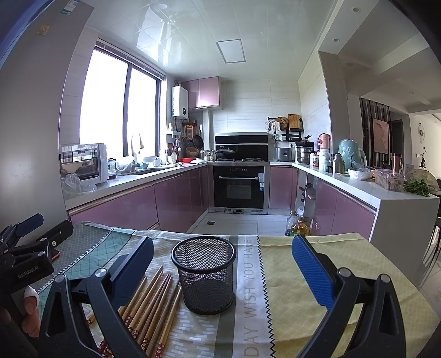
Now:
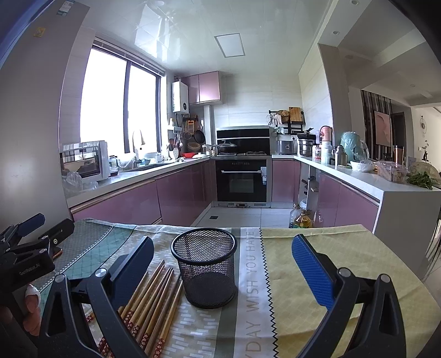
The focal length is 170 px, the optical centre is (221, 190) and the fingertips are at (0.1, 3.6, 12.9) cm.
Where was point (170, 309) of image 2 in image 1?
[169, 314]
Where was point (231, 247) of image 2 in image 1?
[230, 256]
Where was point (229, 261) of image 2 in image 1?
[228, 269]
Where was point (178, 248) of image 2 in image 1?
[178, 255]
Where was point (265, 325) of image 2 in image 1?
[263, 331]
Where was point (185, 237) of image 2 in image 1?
[185, 245]
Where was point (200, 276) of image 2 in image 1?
[199, 283]
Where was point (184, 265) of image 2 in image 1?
[184, 273]
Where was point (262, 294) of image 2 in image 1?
[259, 301]
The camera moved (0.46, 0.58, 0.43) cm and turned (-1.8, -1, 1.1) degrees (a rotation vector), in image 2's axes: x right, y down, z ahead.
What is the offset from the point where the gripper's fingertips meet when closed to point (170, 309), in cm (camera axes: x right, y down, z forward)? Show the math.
Match in image 1: (169, 314)
Lens distortion: too large to triangulate
Estimated depth ≈ 19.9 cm
Right of the camera ≈ -7.7 cm
Down from the camera ≈ 17.6 cm
From the fingertips = (right, down, depth) - fingertips = (-7.7, 17.6, 19.9) - (0.1, 3.6, 12.9) = (-7.8, 14.0, 7.0) cm
Would closing now pinch that exact spot? no
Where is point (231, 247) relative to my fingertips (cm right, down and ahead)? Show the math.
Match in image 1: (230, 256)
Lens distortion: small
Without the rotation = (230, 256) rotated by (1.8, 1, -1.1) degrees = (234, 250)
Disparity in x = 234 - 231 = 3 px, too small to triangulate
Estimated depth ≈ 22.7 cm
Right of the camera ≈ 1.3 cm
Down from the camera ≈ 8.0 cm
From the fingertips = (right, down, depth) - fingertips = (1.3, 8.0, 22.7) - (0.1, 3.6, 12.9) = (1.2, 4.4, 9.8) cm
Would closing now pinch that exact spot? no
